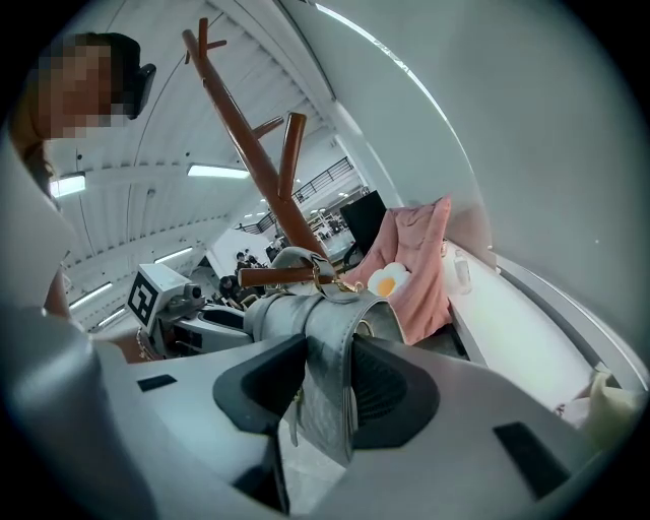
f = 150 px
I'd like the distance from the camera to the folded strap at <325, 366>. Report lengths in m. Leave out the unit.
0.10
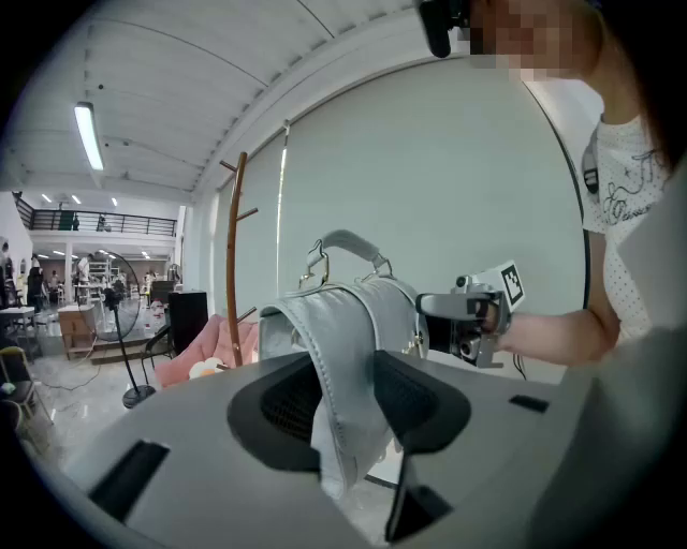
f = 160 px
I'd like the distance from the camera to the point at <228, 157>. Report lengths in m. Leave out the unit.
1.49
